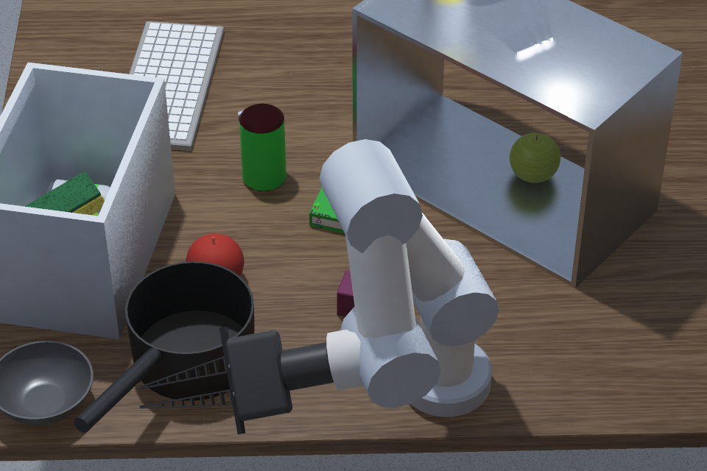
Please tell me the depth of the bowl seen at 43,382 as seen from the camera. Answer: It's 7.8 ft away.
Estimate the camera's range to the keyboard seen at 180,71. Answer: I'd estimate 9.3 ft.
The can seen at 263,147 to the bowl seen at 43,382, how far? Answer: Straight line: 1.6 ft.
